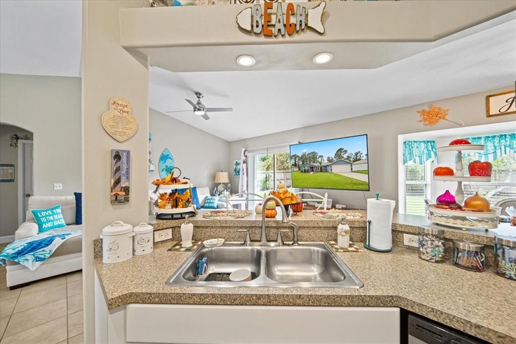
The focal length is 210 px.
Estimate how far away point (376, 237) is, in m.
1.32
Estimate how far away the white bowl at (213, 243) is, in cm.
136.1
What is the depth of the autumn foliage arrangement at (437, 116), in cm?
136.3
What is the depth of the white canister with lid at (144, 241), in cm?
123.9
